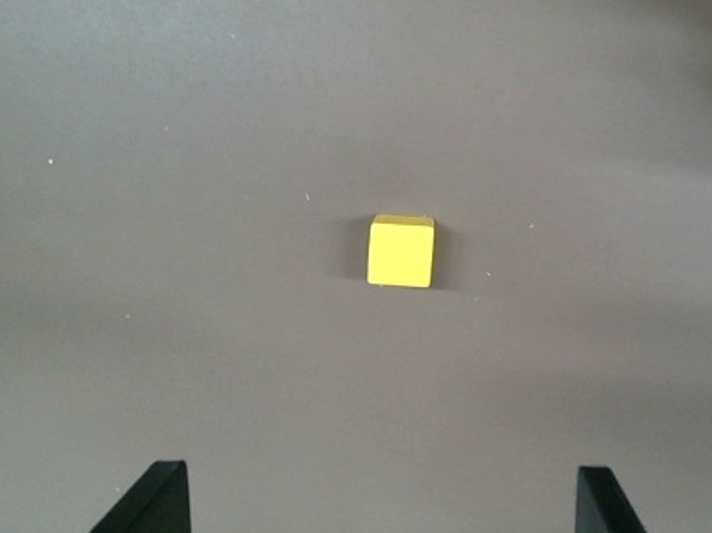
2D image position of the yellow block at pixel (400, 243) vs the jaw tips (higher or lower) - higher
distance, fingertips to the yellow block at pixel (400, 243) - 35.6 cm
